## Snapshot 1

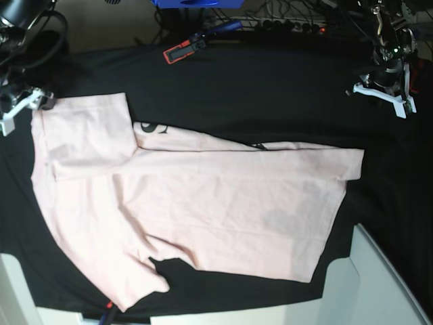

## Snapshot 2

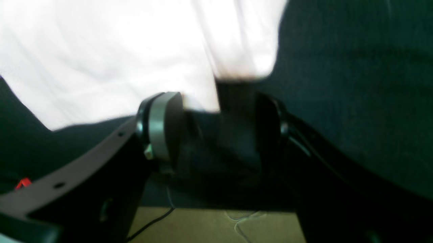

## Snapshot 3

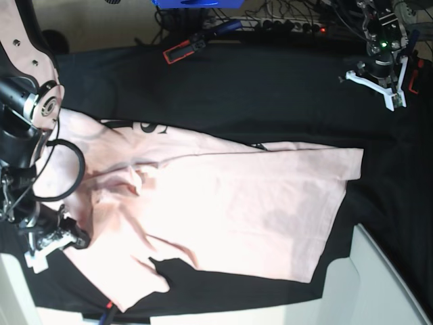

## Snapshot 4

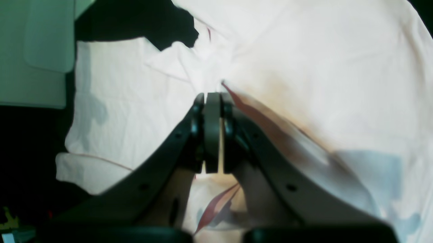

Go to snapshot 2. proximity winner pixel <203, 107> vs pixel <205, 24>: pixel <205, 24>
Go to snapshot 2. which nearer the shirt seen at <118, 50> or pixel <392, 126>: pixel <392, 126>
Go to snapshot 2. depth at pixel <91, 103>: 6.1 inches
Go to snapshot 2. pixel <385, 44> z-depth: 3.8 inches
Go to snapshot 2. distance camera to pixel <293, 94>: 4.6 inches
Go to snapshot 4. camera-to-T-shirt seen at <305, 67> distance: 7.2 inches
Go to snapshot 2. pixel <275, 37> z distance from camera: 4.2 inches
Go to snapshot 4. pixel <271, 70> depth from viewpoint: 8.0 inches
